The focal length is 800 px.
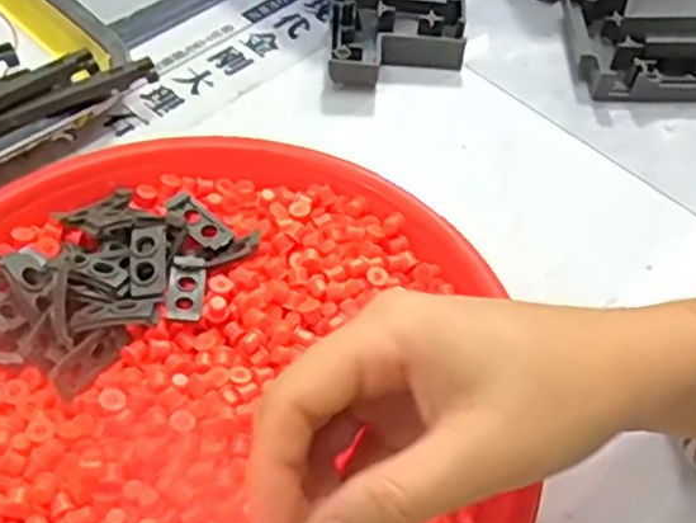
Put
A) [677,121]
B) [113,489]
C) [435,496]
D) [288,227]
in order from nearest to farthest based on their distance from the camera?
1. [435,496]
2. [113,489]
3. [288,227]
4. [677,121]

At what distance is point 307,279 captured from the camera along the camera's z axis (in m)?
0.332

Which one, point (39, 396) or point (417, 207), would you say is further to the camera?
point (417, 207)

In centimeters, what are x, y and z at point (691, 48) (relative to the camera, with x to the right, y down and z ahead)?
(18.9, -11.7, 43.9)

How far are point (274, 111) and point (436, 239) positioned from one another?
0.136 meters

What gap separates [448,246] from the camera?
342 millimetres

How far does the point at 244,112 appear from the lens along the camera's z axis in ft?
1.412

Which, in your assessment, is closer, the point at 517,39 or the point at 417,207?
the point at 417,207

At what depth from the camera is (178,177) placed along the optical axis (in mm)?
371

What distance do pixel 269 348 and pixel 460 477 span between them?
0.135m

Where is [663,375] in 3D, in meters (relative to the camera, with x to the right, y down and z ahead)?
(0.090, 0.032, 0.223)

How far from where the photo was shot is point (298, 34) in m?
0.473

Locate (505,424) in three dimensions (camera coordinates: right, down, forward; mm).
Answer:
(40, 41, 198)

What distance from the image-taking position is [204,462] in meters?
0.281

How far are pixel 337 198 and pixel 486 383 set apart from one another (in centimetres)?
17.4

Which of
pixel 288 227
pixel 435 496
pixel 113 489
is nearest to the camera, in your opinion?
pixel 435 496

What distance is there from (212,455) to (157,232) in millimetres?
96

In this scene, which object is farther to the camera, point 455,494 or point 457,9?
point 457,9

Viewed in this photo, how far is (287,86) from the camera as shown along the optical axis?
0.443 m

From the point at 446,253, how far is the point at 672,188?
0.143 m

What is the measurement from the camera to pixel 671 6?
449mm

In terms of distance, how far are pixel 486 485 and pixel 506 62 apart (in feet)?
1.043

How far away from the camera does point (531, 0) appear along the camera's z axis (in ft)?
1.636
